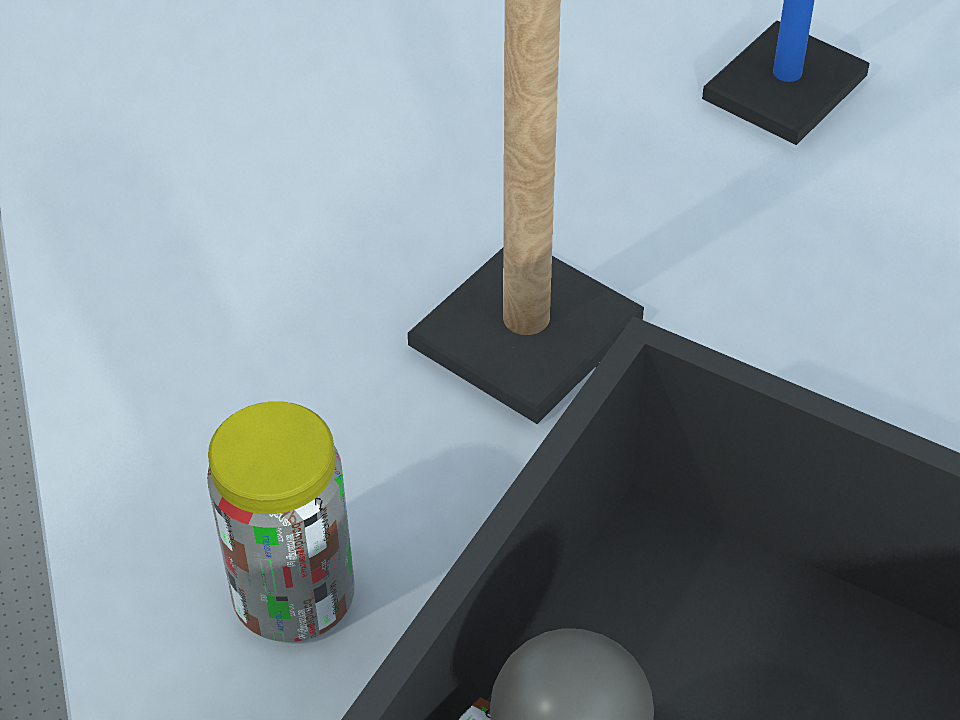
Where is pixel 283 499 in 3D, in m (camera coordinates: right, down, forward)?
(-0.091, 0.065, 0.810)

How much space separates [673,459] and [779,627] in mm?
104

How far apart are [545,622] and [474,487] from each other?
97 mm

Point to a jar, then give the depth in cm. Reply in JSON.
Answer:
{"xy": [281, 520], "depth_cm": 82.1}

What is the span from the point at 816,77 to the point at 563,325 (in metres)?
0.286

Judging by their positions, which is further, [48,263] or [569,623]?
[48,263]

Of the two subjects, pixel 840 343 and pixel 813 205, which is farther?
pixel 813 205

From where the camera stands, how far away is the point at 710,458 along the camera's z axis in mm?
913

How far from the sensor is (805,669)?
0.888m

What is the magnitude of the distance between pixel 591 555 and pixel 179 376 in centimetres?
27.0

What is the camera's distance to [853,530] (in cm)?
89.1

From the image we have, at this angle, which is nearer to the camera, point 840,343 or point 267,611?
point 267,611

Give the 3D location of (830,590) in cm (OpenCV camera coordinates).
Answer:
(18.5, 12.2, 91.9)

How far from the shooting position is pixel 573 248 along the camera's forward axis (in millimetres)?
1091

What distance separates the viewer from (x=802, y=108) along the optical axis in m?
1.154

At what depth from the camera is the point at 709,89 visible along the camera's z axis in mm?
1170

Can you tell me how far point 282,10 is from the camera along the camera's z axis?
4.102 ft

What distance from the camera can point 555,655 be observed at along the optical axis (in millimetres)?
739
